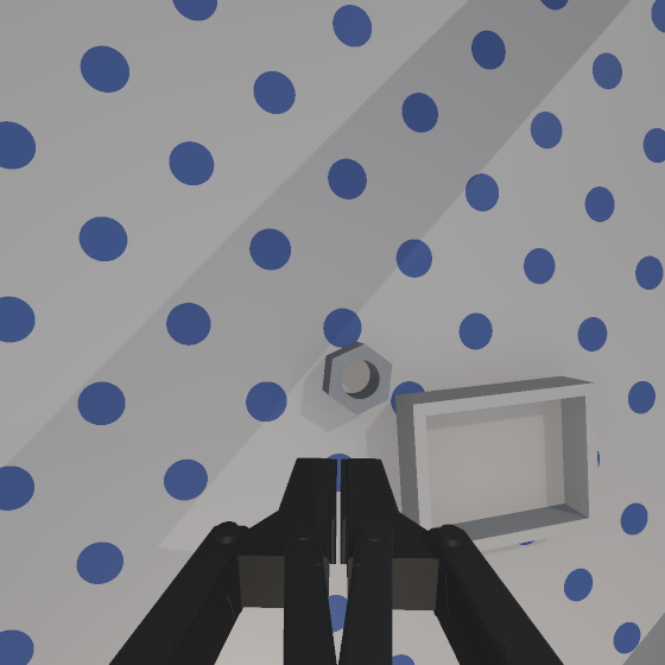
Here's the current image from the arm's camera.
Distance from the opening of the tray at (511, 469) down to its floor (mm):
15
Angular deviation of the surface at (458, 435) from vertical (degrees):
90
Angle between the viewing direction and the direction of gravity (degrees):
12
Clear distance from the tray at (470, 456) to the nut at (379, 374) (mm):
8
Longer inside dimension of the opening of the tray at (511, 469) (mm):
76
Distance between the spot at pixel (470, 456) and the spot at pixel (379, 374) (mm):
63
